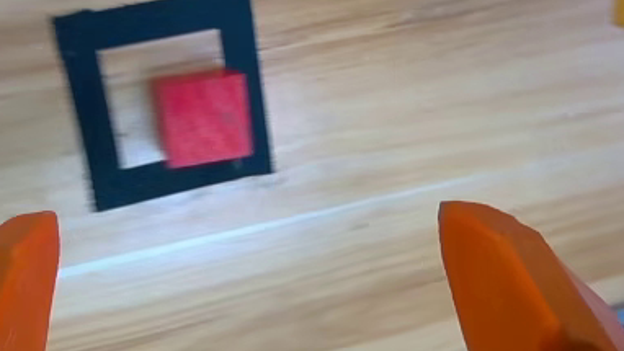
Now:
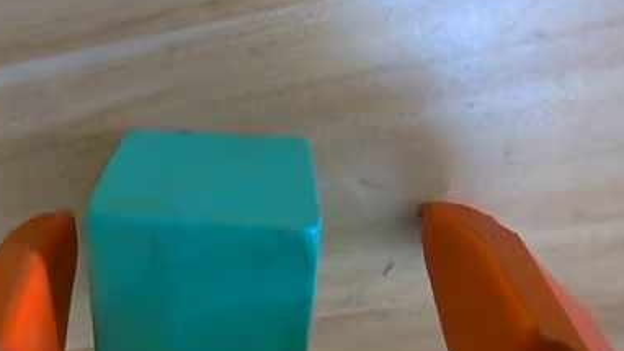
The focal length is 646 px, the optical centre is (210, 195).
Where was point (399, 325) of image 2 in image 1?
out of view
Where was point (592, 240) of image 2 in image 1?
out of view
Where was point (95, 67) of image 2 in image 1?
out of view
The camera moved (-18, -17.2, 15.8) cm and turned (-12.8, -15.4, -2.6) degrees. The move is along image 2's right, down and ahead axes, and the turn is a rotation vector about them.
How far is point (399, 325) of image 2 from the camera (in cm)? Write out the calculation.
Same point in image 1: out of view, so can't triangulate
Depth ≈ 16.2 cm
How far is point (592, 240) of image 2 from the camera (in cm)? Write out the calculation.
Same point in image 1: out of view, so can't triangulate
Depth ≈ 14.7 cm
